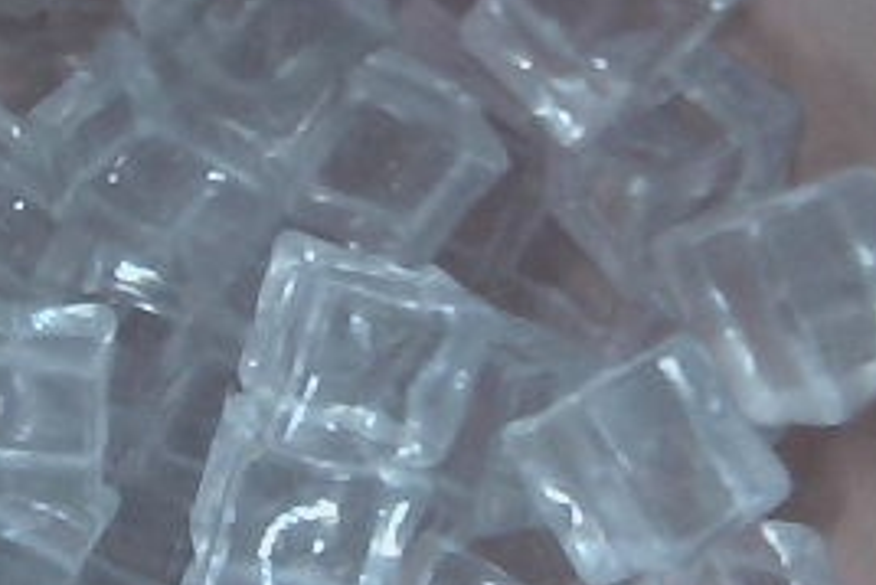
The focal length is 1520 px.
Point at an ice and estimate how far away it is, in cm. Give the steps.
Location: (792, 282)
Endpoints: (761, 200), (851, 418)
Size in the image = sqrt((851 - 761)^2 + (418 - 200)^2) = 236 px
Physical size ≈ 2.6 cm
Depth = focal length * physical size / size in the image = 1520 * 2.6 / 236 = 16.7 cm
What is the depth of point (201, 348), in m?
0.20
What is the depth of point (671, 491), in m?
0.18
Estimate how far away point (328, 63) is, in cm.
18.4
